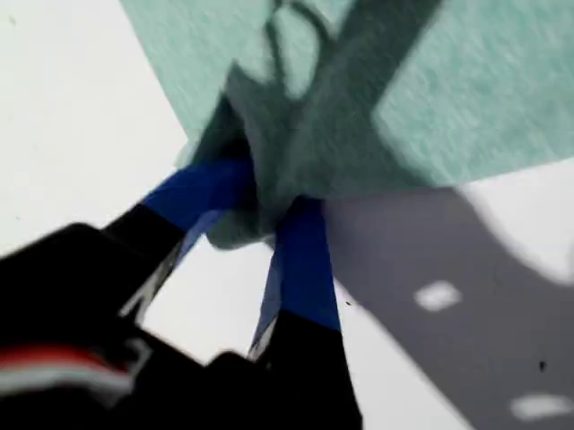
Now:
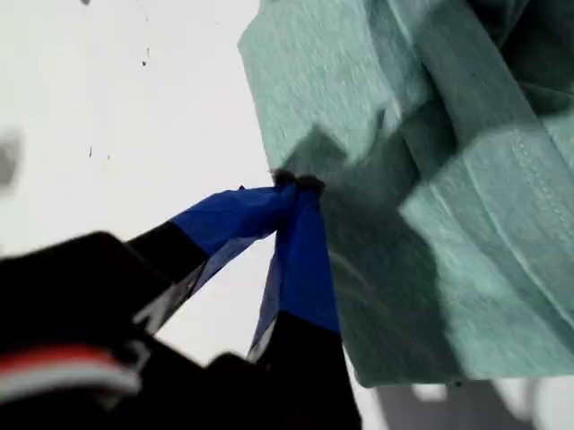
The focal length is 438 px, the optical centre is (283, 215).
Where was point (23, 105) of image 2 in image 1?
out of view
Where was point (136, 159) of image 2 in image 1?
out of view
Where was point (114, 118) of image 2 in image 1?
out of view
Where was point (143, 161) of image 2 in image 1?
out of view
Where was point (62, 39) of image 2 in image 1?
out of view
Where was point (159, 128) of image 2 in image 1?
out of view
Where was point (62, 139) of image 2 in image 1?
out of view
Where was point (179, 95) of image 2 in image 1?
out of view
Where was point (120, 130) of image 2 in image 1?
out of view
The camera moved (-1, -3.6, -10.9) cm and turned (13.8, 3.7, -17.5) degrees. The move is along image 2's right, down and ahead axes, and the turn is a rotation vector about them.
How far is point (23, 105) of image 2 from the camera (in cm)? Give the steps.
Match in image 1: out of view, so can't triangulate
Depth ≈ 35.2 cm
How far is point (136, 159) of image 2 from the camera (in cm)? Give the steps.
Match in image 1: out of view, so can't triangulate
Depth ≈ 28.5 cm
